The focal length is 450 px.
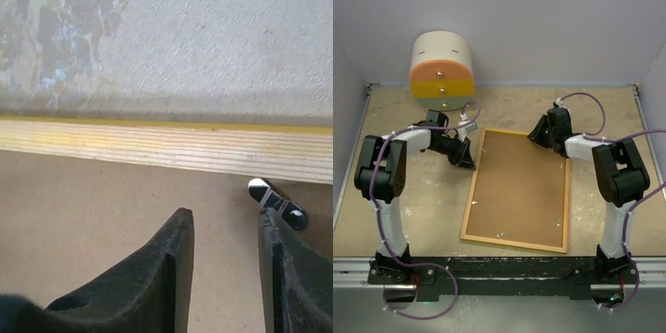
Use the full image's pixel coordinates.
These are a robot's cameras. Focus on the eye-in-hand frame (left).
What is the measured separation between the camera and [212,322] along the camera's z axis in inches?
7.10

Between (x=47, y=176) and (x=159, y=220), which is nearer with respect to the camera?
(x=159, y=220)

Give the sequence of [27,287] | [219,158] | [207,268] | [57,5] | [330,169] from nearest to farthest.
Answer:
1. [330,169]
2. [219,158]
3. [207,268]
4. [57,5]
5. [27,287]

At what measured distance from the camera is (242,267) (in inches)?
6.57

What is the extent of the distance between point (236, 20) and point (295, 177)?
6.1 cm

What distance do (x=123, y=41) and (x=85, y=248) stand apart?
0.316ft

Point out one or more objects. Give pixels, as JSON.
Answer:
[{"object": "turn clip", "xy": [280, 202]}]

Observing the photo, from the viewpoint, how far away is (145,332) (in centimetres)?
6.8

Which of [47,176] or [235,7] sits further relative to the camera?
[47,176]

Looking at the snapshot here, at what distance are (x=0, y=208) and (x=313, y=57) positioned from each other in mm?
187

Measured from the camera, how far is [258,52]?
0.514ft

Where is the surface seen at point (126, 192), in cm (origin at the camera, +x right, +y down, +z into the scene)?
(-1.6, 1.1, 19.7)

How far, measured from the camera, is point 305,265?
0.299ft

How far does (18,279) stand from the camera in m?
0.259

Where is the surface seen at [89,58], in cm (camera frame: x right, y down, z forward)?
(-3.4, -4.9, 21.2)

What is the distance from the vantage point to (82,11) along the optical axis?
21.0cm

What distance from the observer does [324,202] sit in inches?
5.65

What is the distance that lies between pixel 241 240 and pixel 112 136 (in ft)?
0.210
